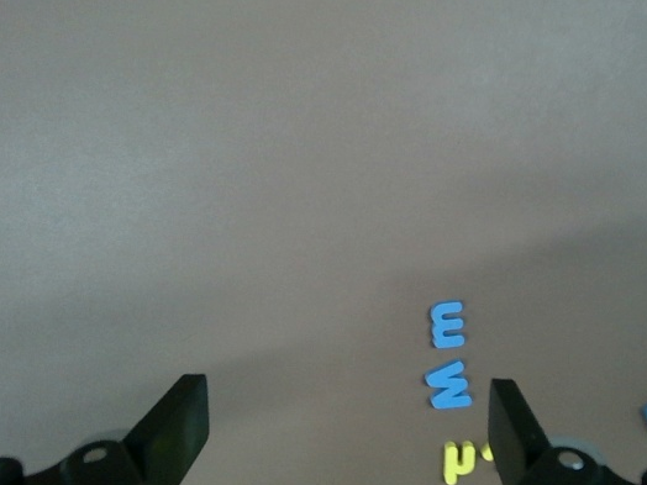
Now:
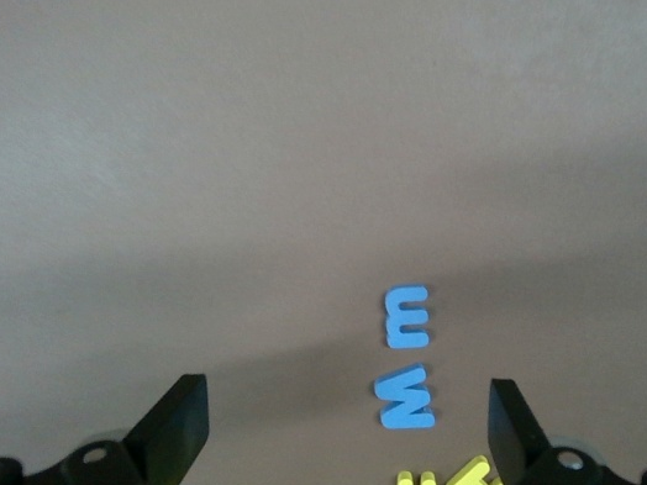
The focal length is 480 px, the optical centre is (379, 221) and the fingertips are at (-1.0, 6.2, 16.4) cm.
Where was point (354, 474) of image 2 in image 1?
[413, 445]
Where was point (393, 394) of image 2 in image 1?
[440, 382]
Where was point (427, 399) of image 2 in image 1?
[465, 385]
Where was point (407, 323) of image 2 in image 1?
[448, 329]
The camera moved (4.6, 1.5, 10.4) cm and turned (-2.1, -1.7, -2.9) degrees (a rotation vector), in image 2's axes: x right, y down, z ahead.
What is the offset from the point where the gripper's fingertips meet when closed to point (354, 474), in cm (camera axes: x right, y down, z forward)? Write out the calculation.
In image 1: (413, 445)
Lens distortion: small
With the camera's turn undone = (413, 445) rotated by (2.1, 1.7, 2.9) degrees = (416, 426)
Parallax in x = 416 − 354 = 62 px
Pixels from centre = 416 − 379 = 37 px
Depth = (focal length × move right − pixels from centre × move ahead) / parallax = (480 × 4.6 − 37 × 10.4) / 62 = (2208 − 384.8) / 62 = 1823.2 / 62 = 29.4 cm
Right of the camera ≈ -1.5 cm
Down from the camera ≈ 15.7 cm
From the fingertips = (right, down, depth) − fingertips = (-1.5, 15.7, 29.4) − (-1.0, 6.2, 16.4) = (-0.5, 9.5, 13.0) cm
Would the fingertips close on that exact spot? no
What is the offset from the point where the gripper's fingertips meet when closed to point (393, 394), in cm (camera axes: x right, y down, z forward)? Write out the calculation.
In image 1: (440, 382)
Lens distortion: small
With the camera's turn undone = (440, 382) rotated by (2.1, 1.7, 2.9) degrees = (446, 366)
Parallax in x = 446 − 393 = 53 px
Pixels from centre = 446 − 379 = 67 px
Depth = (focal length × move right − pixels from centre × move ahead) / parallax = (480 × 4.6 − 67 × 10.4) / 53 = (2208 − 696.8) / 53 = 1511.2 / 53 = 28.5 cm
Right of the camera = (x − centre x) × depth / focal length = (393 − 379) × 28.5 / 480 = 0.8 cm
Down from the camera = (y − centre y) × depth / focal length = (394 − 221) × 28.5 / 480 = 10.3 cm
From the fingertips = (right, down, depth) − fingertips = (0.8, 10.3, 28.5) − (-1.0, 6.2, 16.4) = (1.8, 4.1, 12.1) cm
Would the fingertips close on that exact spot? no
